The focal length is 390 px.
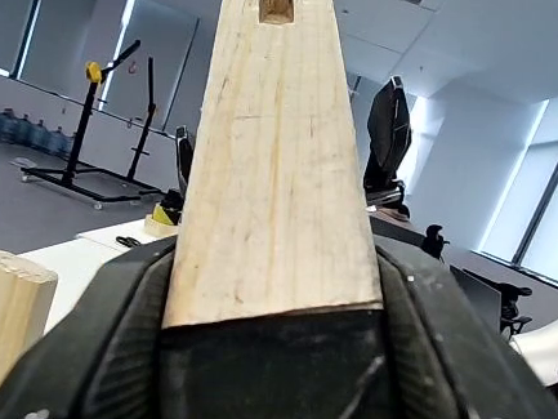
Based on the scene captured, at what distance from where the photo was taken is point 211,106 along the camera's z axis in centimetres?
10.2

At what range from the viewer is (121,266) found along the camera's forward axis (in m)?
0.072

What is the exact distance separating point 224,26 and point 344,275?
8.4 cm

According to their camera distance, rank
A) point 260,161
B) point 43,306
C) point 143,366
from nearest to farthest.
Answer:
point 143,366 < point 260,161 < point 43,306

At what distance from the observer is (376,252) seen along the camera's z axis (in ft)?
0.258

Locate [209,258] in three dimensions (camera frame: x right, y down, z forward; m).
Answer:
(-0.014, 0.010, 0.077)

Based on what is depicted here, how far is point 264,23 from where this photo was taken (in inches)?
4.56

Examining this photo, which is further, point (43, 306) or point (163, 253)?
point (43, 306)

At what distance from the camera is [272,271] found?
7.5 centimetres

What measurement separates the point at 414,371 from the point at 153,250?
0.174 feet

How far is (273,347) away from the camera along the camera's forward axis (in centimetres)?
6.8

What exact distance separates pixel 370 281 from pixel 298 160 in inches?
1.30

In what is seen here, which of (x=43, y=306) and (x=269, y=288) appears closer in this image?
(x=269, y=288)

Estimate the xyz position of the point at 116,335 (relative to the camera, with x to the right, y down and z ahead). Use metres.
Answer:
(-0.025, 0.019, 0.059)

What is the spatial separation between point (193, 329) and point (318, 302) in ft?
0.076

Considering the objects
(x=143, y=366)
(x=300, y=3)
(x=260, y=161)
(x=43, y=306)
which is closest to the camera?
(x=143, y=366)

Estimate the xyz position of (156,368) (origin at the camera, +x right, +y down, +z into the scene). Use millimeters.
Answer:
(-21, 28, 67)

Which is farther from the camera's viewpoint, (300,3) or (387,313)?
(300,3)

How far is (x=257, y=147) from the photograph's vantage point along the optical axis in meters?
0.093

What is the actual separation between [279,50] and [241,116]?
2.5 centimetres

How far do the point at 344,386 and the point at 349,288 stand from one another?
1.7cm

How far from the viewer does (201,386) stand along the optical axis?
0.066m

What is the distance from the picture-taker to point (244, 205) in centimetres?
8.4
